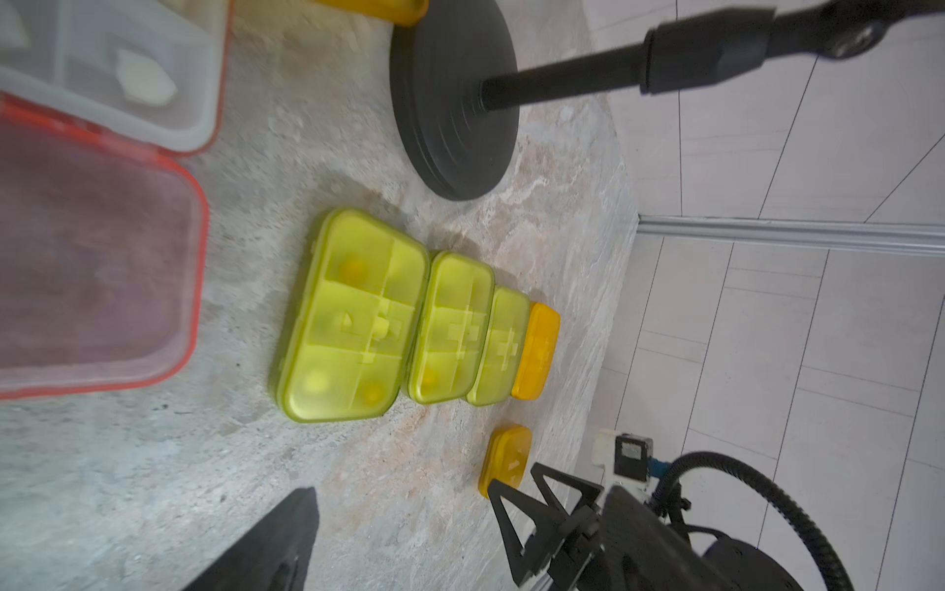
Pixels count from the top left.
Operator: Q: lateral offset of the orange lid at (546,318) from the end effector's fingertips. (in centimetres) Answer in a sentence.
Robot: Measured left/right from the fingertips, the orange lid at (546,318) sits 9.0 centimetres to the right.
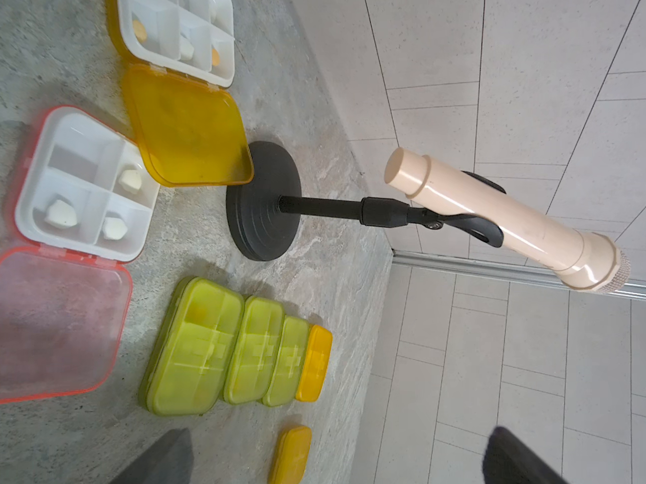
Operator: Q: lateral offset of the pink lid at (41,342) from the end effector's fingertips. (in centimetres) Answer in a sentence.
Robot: Measured left/right from the fingertips, the pink lid at (41,342) sits 15.6 centimetres to the left.
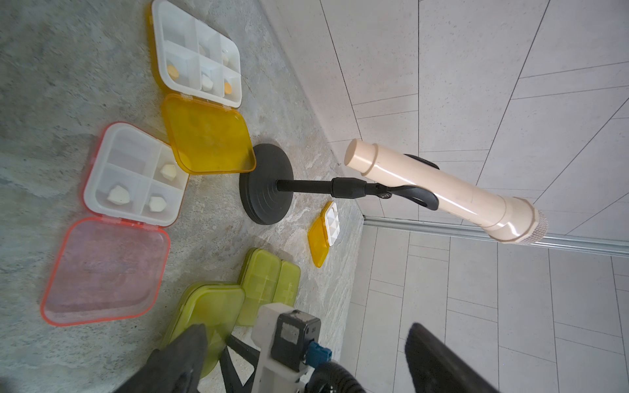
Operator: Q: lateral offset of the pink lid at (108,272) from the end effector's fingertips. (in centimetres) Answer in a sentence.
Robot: Measured left/right from the fingertips, the pink lid at (108,272) sits 15.3 centimetres to the left.
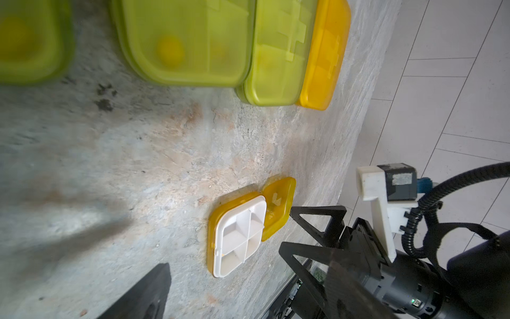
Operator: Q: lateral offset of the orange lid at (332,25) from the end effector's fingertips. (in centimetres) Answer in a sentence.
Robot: Measured left/right from the fingertips, the orange lid at (332,25) sits 7.6 centimetres to the right.
